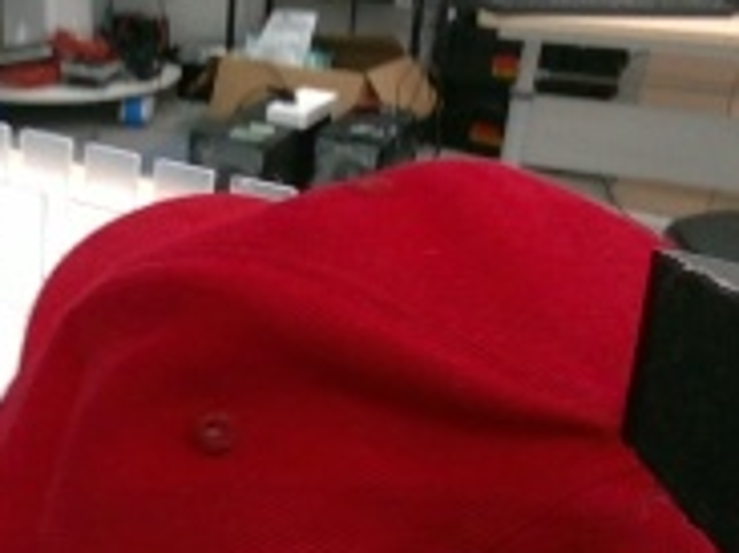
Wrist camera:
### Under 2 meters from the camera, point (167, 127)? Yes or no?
no

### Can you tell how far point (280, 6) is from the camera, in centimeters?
367.4 centimeters or so.

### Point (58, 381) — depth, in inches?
6.3 inches from the camera.

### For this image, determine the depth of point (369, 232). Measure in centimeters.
15.7 centimeters, roughly.

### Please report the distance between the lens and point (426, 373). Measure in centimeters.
Its depth is about 13.6 centimeters.

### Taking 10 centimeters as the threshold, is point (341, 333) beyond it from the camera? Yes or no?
yes

